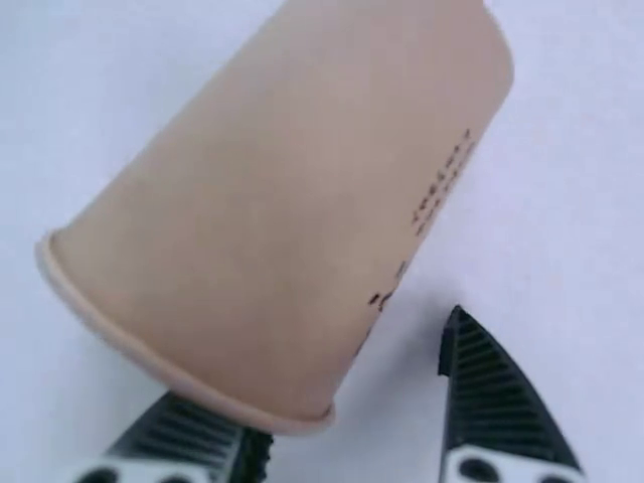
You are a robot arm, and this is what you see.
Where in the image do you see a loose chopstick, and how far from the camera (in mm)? Not in this picture.
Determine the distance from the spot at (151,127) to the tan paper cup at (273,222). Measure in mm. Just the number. 91
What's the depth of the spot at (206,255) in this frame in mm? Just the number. 87
